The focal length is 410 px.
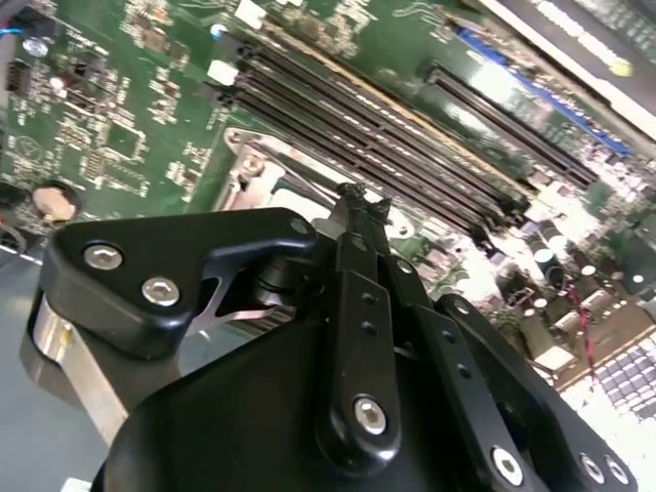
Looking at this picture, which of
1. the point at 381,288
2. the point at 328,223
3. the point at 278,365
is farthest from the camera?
the point at 328,223

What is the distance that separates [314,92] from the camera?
0.551 feet

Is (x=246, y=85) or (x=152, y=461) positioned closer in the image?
(x=152, y=461)

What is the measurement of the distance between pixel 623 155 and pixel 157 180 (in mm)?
217

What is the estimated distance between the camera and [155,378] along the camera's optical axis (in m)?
0.069

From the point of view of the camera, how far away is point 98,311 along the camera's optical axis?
0.068 meters

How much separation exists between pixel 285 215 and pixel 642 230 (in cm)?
18.4

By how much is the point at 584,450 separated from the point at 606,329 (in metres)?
0.161

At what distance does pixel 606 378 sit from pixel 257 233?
0.196 m

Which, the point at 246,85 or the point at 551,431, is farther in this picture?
the point at 246,85

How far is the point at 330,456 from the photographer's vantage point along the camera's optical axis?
0.060 meters

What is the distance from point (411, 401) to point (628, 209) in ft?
0.593

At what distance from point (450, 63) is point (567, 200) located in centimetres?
9.0

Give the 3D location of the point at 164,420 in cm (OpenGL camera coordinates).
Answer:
(-2.2, -2.4, -5.5)

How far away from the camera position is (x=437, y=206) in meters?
0.195

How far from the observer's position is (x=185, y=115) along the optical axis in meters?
0.181

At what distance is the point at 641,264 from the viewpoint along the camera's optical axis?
0.657ft

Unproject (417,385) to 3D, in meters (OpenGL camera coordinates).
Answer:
(0.019, -0.029, -0.083)

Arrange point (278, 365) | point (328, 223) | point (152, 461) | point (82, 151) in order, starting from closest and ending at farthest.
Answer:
point (152, 461) < point (278, 365) < point (328, 223) < point (82, 151)

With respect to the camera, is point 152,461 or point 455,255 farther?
point 455,255

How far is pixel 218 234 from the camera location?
0.094m

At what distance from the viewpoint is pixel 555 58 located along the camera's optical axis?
0.319 feet

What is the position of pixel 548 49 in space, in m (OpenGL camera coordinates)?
(0.053, 0.046, -0.096)
